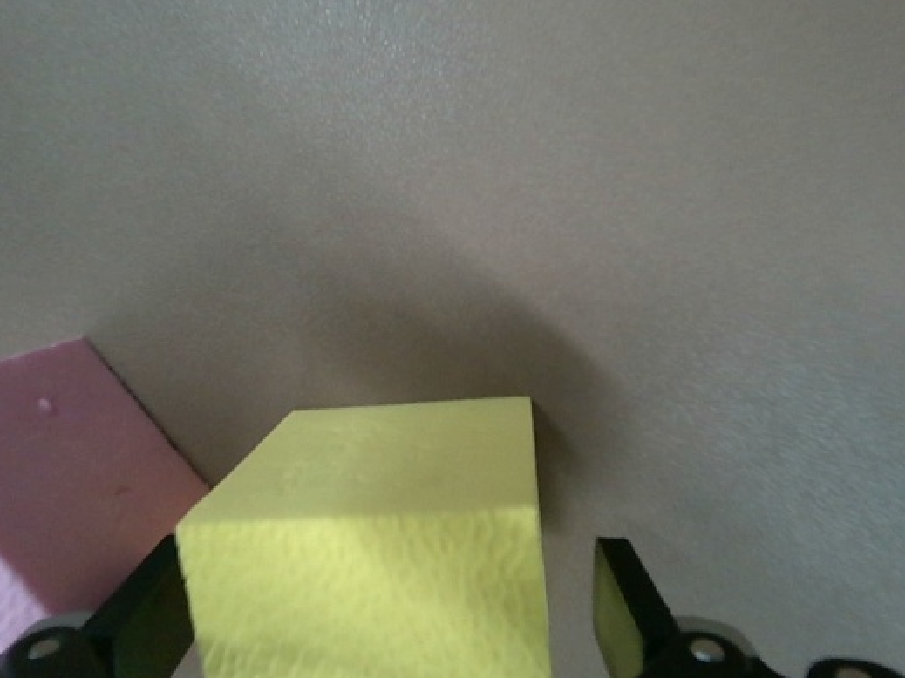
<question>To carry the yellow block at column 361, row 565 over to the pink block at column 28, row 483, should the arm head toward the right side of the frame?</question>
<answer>no</answer>
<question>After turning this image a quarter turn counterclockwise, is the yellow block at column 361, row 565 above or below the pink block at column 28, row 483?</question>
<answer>above</answer>
